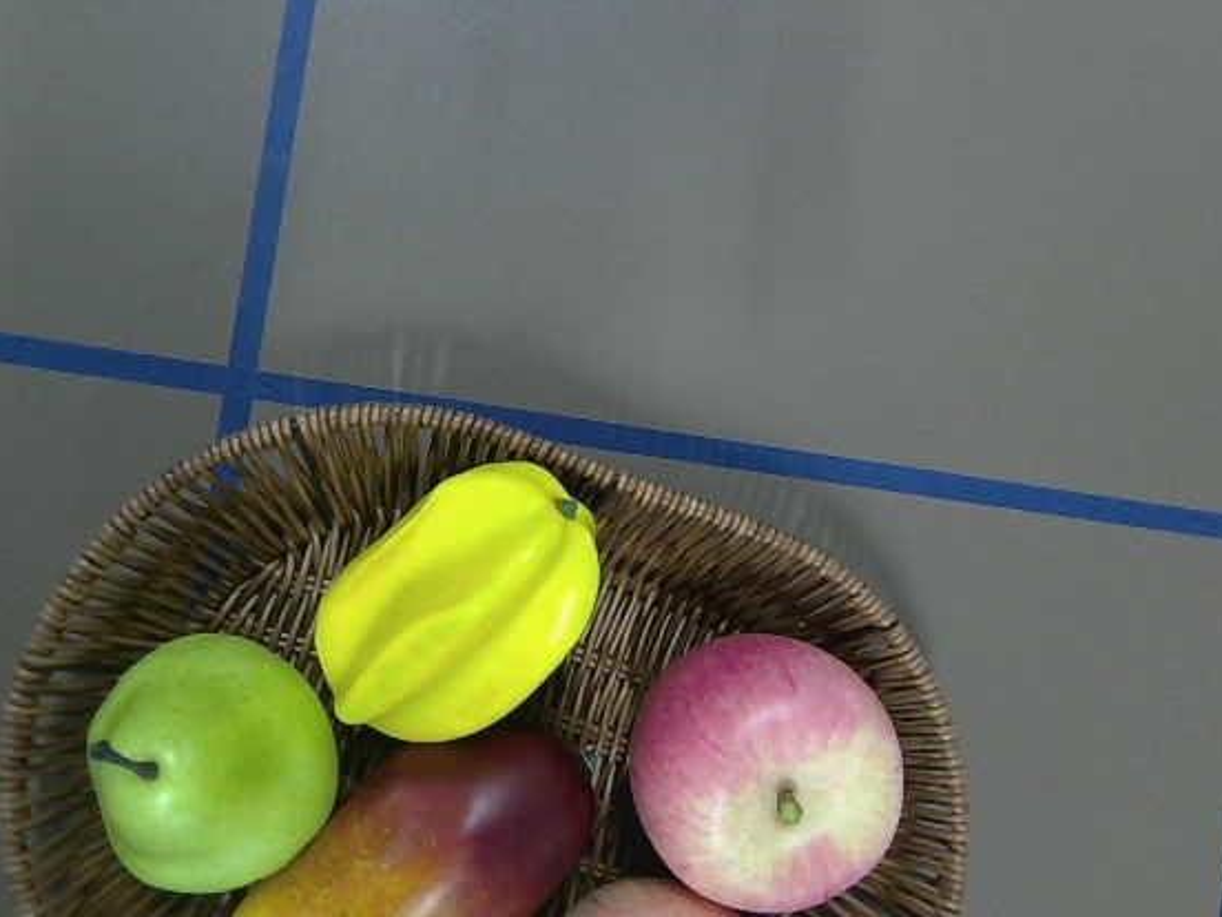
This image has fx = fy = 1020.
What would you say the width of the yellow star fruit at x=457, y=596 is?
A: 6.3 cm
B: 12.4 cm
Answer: A
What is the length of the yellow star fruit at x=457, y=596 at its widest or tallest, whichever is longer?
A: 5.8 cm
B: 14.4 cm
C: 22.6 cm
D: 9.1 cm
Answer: D
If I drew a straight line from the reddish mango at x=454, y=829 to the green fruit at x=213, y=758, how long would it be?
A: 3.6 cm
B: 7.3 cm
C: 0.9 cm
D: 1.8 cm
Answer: B
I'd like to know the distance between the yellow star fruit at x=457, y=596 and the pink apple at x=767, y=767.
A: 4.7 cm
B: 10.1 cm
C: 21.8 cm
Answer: B
